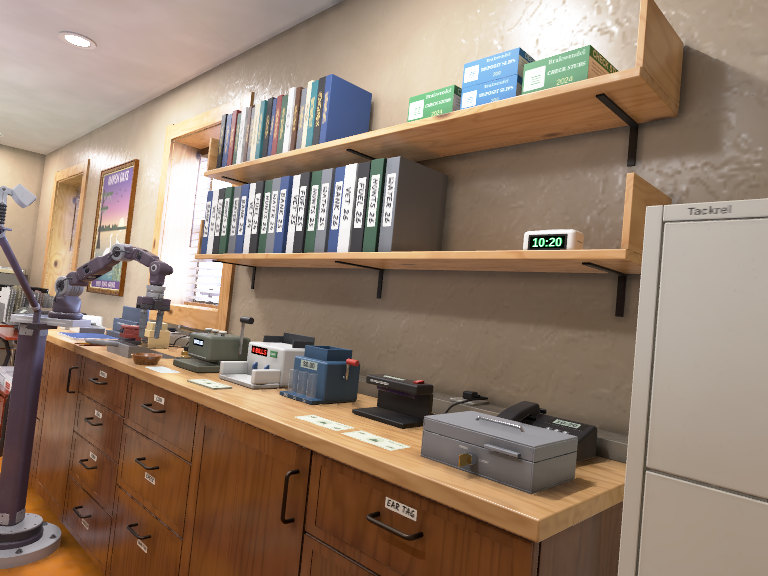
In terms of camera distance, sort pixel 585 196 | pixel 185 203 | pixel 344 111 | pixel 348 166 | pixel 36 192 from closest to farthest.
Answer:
pixel 585 196 < pixel 348 166 < pixel 344 111 < pixel 185 203 < pixel 36 192

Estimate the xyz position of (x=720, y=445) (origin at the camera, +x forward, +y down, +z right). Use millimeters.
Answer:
(621, 184, 394)

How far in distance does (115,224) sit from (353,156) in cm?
273.6

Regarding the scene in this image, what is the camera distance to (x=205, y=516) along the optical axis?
1489mm

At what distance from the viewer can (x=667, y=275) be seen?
0.68 meters

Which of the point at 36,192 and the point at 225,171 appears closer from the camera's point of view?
the point at 225,171

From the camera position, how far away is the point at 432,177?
66.42 inches

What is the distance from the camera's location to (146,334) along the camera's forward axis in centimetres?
254.4

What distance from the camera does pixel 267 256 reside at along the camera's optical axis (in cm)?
198.9

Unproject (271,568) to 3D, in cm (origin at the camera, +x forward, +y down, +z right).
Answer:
(125.6, 66.4, -26.6)

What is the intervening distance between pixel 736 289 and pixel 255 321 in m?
2.12

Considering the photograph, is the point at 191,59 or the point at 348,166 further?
the point at 191,59

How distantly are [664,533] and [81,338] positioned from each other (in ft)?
8.71

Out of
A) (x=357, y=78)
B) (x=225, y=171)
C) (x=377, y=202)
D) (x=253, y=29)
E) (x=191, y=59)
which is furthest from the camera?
(x=191, y=59)

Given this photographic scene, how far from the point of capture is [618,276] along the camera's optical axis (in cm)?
132.8

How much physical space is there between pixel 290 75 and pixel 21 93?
255.6 centimetres

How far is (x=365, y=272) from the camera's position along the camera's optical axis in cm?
198.6

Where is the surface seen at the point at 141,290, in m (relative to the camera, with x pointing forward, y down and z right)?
(3.455, 0.016, -1.579)

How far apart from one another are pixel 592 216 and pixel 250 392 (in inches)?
43.51

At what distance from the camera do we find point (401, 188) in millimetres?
1587

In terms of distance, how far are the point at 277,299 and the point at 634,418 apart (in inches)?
73.37

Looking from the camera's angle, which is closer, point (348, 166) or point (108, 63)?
point (348, 166)

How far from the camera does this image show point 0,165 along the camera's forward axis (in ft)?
17.51
